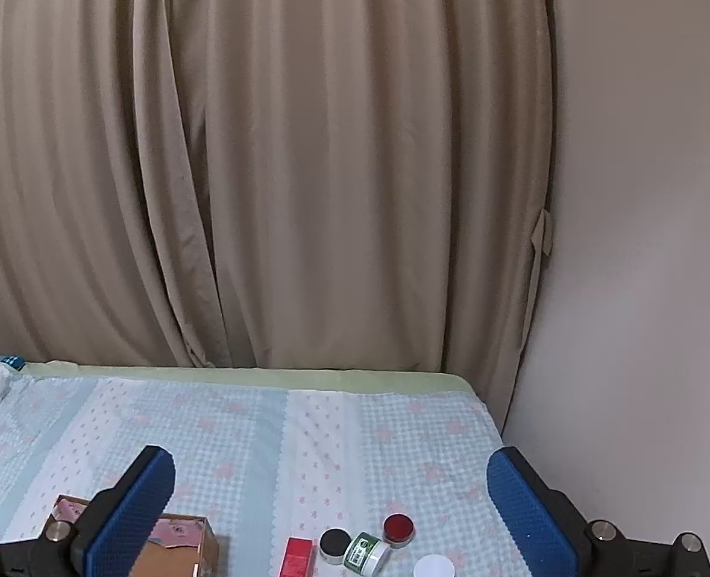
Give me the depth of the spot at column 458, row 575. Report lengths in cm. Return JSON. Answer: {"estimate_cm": 43.6}
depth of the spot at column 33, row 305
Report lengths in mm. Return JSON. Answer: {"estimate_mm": 901}
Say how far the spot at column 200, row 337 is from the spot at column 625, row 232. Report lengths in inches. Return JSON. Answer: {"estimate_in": 43.1}
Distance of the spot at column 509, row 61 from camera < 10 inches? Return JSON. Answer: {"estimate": false}
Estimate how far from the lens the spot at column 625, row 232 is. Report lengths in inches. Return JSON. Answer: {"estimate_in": 22.9}
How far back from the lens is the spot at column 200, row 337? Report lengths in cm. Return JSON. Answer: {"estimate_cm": 99.0}
